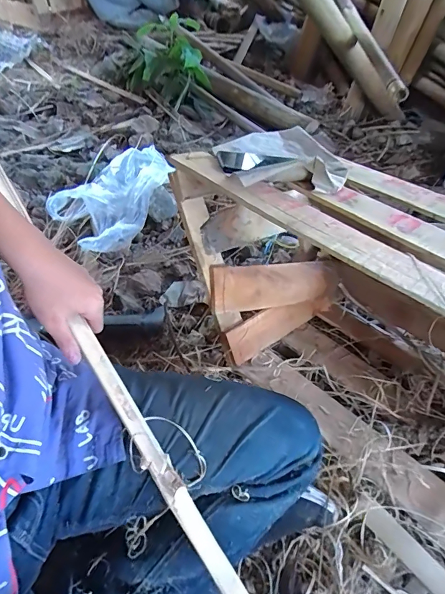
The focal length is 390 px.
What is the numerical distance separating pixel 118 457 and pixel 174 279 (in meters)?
0.525

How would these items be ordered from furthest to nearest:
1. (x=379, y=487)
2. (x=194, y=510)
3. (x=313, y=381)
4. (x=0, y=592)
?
1. (x=313, y=381)
2. (x=379, y=487)
3. (x=194, y=510)
4. (x=0, y=592)

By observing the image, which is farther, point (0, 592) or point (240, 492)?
point (240, 492)

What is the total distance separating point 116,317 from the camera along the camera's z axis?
0.789 meters

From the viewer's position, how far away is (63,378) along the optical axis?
1.522 ft

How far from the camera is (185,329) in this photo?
0.813 meters

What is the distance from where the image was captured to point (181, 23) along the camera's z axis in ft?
5.493

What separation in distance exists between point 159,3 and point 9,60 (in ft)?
2.362

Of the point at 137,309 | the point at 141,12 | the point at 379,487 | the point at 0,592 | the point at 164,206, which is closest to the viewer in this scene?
the point at 0,592

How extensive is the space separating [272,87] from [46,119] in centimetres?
84.0

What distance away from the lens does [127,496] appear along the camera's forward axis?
441mm

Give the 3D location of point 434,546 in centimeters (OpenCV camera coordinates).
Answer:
(29.4, 34.6, 54.6)

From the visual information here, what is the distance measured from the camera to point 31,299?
423 mm

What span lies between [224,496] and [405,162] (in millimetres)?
1169

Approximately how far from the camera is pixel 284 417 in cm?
47.9

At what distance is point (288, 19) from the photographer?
1.896 m

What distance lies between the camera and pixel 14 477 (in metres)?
0.329

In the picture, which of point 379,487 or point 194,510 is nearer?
point 194,510

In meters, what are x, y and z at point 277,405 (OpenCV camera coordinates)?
(0.069, 0.135, 0.490)

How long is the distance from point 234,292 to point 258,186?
0.638 feet

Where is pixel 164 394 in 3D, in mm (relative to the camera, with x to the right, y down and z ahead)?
(-70, 119, 478)

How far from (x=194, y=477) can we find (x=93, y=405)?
0.456ft

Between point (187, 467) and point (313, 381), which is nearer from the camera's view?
point (187, 467)
